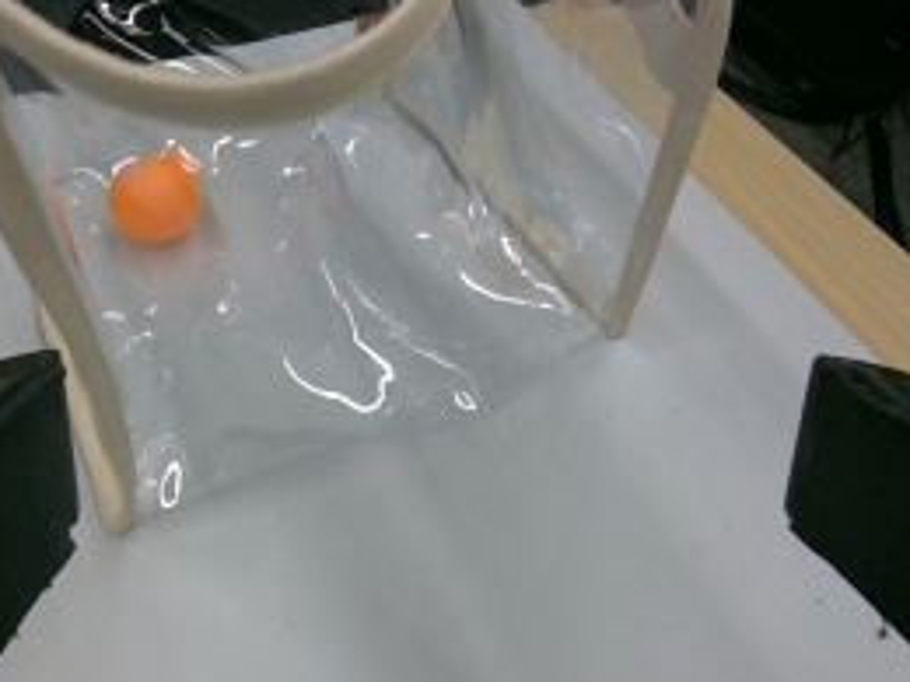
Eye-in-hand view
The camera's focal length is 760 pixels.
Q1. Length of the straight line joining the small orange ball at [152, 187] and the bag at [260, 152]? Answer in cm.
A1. I'd say 7.4 cm.

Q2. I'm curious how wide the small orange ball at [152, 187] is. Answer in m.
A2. Somewhere near 0.041 m.

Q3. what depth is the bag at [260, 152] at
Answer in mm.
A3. Depth: 408 mm.

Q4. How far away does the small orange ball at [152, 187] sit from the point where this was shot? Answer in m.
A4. It's about 0.356 m away.

